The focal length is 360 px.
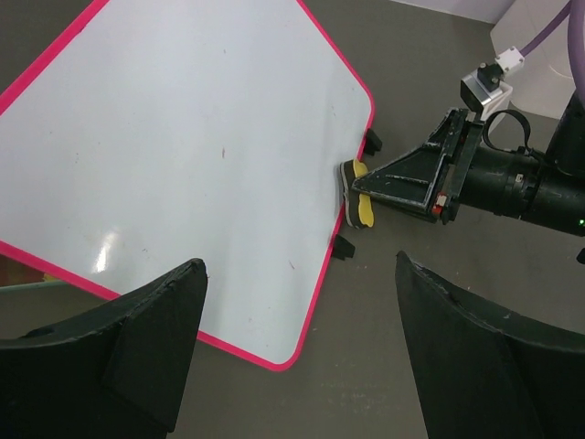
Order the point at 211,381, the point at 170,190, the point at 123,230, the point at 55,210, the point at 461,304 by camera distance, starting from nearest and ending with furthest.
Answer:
the point at 461,304
the point at 55,210
the point at 123,230
the point at 170,190
the point at 211,381

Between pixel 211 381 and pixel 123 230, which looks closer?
pixel 123 230

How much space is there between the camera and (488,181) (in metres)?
0.31

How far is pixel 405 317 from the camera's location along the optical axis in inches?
5.22

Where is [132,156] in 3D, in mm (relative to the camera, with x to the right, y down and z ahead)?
(-107, -41, 231)

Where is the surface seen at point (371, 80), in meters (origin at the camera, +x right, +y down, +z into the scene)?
(0.110, -0.208, 0.528)

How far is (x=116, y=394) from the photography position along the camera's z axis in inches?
3.06

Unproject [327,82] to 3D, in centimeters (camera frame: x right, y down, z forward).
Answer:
(3.4, -15.1, 39.2)

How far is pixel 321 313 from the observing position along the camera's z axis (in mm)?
369

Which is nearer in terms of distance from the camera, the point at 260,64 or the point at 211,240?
the point at 211,240

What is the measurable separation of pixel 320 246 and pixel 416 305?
242 millimetres

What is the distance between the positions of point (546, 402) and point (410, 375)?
0.34 metres

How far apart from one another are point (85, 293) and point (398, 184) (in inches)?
12.33

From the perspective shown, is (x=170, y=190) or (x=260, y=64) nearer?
(x=170, y=190)

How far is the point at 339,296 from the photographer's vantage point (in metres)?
0.38

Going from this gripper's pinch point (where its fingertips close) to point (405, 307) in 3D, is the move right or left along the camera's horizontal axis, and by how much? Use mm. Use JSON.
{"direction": "right", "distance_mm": 39}

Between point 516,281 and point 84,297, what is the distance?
0.48m

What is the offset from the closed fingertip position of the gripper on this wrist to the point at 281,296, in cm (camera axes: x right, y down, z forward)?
(-1.5, 4.9, 16.8)

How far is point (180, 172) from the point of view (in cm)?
25.5

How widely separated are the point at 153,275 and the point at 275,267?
112mm

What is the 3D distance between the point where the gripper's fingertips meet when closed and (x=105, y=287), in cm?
13.1

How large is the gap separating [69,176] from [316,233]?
0.722 feet

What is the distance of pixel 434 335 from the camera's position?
10.4cm

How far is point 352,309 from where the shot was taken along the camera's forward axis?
1.238ft

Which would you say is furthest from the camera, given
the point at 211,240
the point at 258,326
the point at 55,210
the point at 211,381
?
the point at 211,381

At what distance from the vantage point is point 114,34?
0.23 m

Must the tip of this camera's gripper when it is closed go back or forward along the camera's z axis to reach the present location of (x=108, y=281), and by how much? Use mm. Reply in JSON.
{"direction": "forward", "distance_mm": 62}
